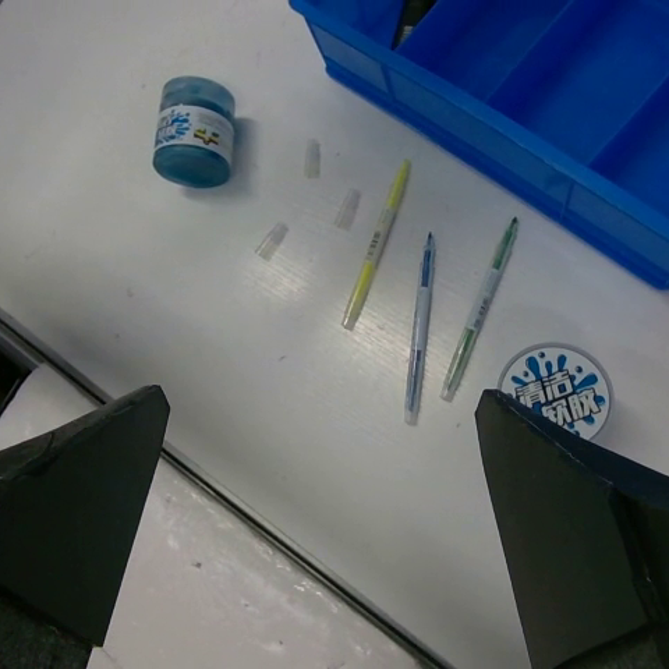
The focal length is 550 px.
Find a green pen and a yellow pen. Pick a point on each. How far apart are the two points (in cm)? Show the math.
Green pen: pixel (502, 254), depth ≈ 40.1 cm
Yellow pen: pixel (388, 216), depth ≈ 43.1 cm
Offset across the image ≈ 8.8 cm
Depth offset = 43.1 - 40.1 = 3.0 cm
Straight-line distance = √(offset across the image² + depth offset²) = √(8.8² + 3.0²) = 9.3 cm
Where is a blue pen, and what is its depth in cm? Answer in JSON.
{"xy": [425, 286], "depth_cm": 41.3}
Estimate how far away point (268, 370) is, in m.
0.436
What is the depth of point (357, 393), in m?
0.412
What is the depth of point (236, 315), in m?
0.455
